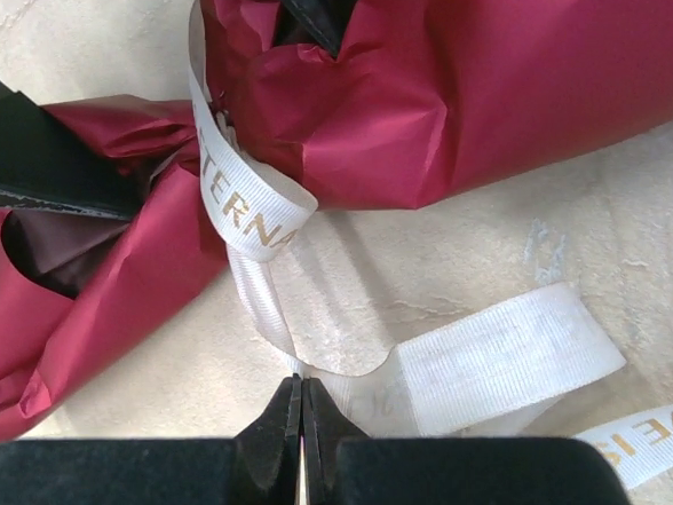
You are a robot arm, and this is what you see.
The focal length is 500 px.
Query: Distance from camera: which is greater, the spot at pixel 438,168 or the spot at pixel 587,206?
Result: The spot at pixel 587,206.
Query: Tell me if the spot at pixel 568,296 is farther away than the spot at pixel 32,239.
Result: No.
Query: If I'm looking through this camera, how far away is the spot at pixel 100,360?
Result: 187 millimeters.
